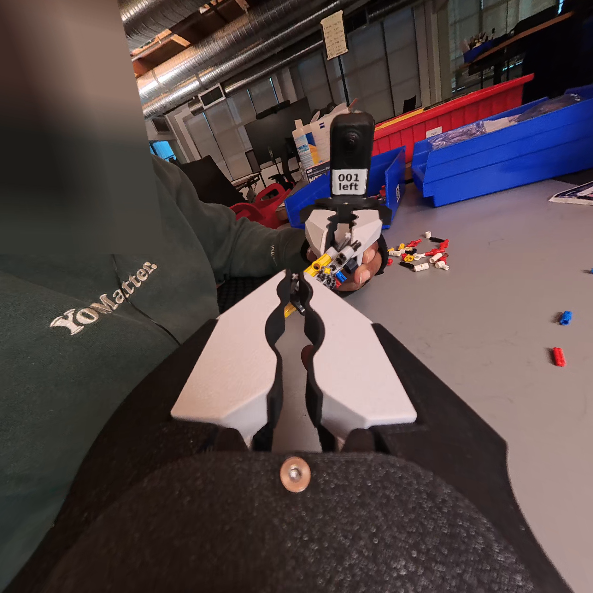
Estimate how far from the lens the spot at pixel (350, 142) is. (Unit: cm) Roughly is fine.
27 cm
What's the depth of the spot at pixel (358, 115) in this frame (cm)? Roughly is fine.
25 cm
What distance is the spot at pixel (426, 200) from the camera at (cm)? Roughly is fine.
55 cm
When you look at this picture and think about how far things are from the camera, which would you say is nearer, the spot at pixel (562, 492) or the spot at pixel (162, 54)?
The spot at pixel (562, 492)
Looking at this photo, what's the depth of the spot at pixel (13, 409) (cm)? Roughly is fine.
16 cm
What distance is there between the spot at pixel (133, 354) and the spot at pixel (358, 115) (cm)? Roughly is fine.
31 cm
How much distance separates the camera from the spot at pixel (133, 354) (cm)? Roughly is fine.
23 cm
